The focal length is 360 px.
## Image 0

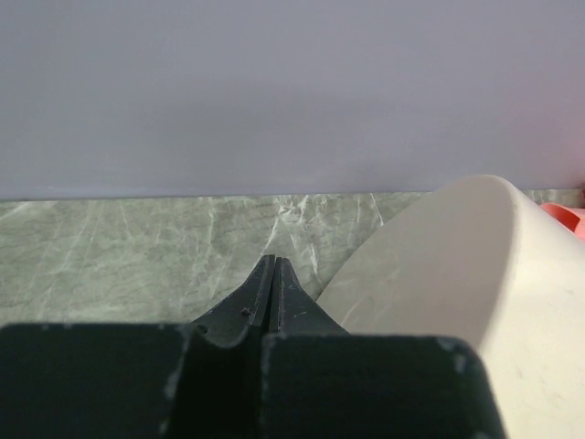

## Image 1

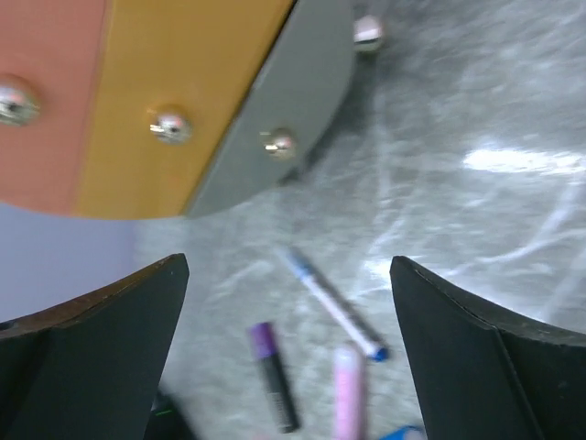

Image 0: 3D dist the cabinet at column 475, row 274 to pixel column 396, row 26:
5.7 inches
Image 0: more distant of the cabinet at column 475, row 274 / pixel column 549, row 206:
pixel column 549, row 206
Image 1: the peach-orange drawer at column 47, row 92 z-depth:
6.8 inches
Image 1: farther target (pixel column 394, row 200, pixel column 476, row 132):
pixel column 394, row 200
